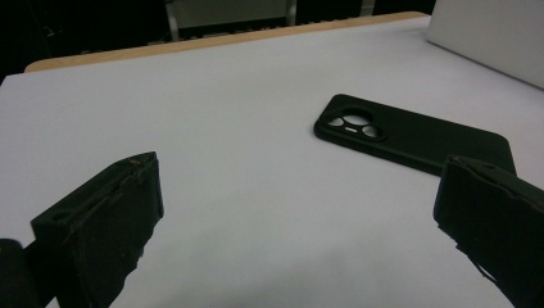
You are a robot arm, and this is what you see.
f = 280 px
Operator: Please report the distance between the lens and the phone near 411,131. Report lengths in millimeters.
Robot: Roughly 252mm from the viewpoint.
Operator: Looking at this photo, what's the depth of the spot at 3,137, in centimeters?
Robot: Close to 24.4cm.
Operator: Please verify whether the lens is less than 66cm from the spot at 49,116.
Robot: Yes
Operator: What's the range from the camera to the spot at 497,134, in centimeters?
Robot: Close to 26.0cm.
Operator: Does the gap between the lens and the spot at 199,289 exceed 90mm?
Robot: Yes
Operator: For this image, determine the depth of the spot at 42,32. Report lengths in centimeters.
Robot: 113.4cm.
